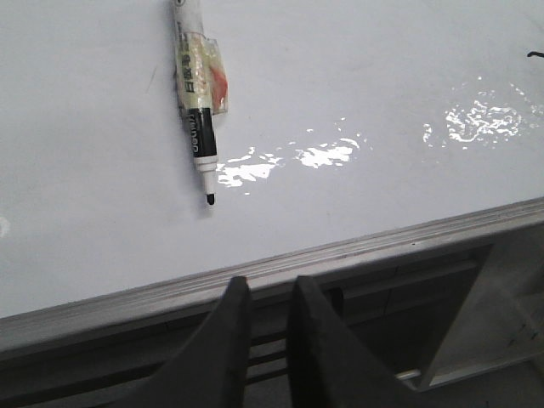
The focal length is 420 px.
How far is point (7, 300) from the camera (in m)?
0.250
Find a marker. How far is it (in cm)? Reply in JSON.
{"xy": [193, 78], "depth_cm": 23.6}
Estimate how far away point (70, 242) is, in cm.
25.5
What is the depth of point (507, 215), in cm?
30.7
